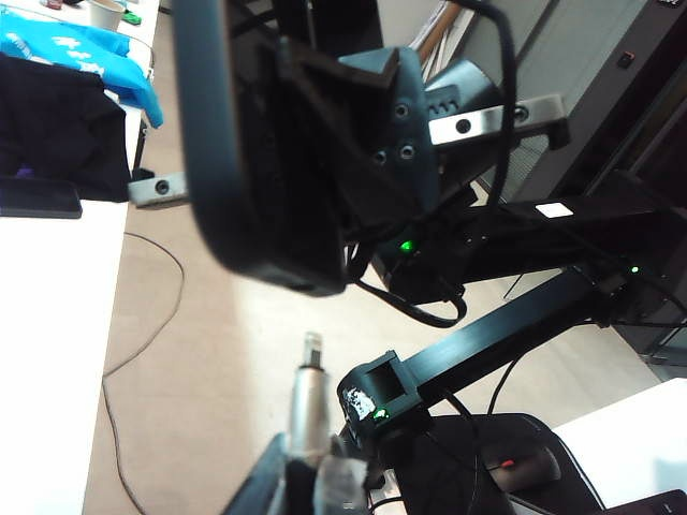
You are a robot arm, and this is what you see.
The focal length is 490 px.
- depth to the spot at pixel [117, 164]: 68.0 cm
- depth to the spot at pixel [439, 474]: 49.6 cm
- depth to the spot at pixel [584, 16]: 297.3 cm
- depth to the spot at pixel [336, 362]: 170.6 cm
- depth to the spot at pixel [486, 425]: 59.9 cm
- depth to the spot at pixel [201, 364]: 145.5 cm
